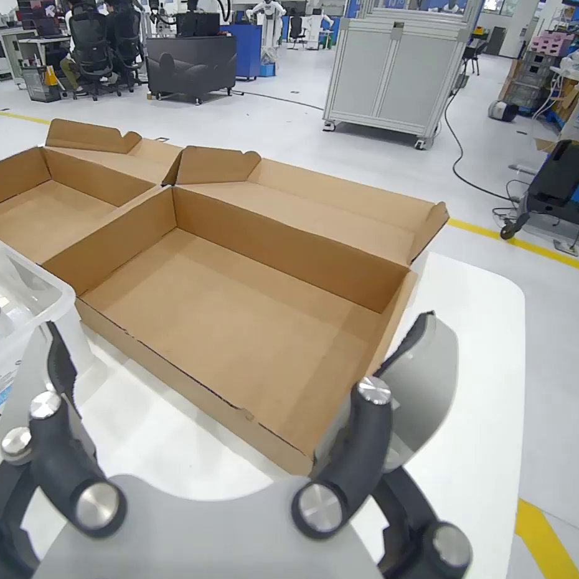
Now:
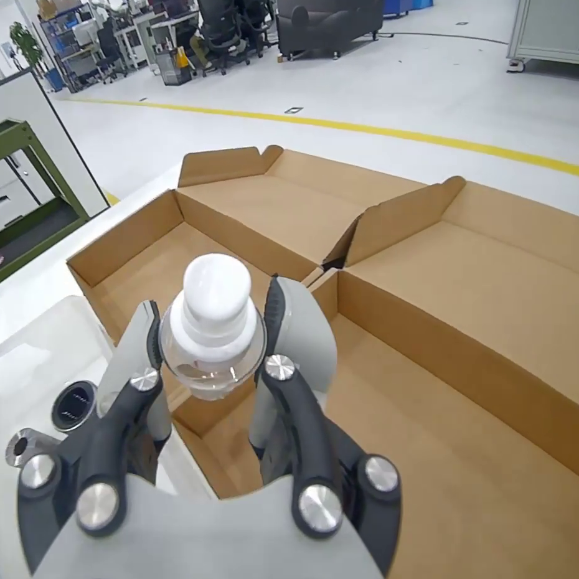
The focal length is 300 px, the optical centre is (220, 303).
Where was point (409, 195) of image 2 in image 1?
[220, 151]
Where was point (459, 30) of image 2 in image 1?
[292, 97]
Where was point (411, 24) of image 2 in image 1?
[258, 87]
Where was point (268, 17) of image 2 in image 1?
[138, 57]
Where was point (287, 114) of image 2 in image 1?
[156, 140]
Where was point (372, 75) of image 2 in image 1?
[228, 122]
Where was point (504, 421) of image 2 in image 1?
[275, 266]
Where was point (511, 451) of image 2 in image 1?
[279, 279]
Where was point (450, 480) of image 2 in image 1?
[244, 297]
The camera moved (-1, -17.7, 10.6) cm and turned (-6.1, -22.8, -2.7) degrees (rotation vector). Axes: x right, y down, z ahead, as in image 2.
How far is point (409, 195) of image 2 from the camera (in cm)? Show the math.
In image 1: (220, 151)
Lens distortion: too large to triangulate
Depth: about 31.1 cm
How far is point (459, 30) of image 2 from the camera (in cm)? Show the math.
In image 1: (292, 97)
Lens distortion: too large to triangulate
Depth: about 271.1 cm
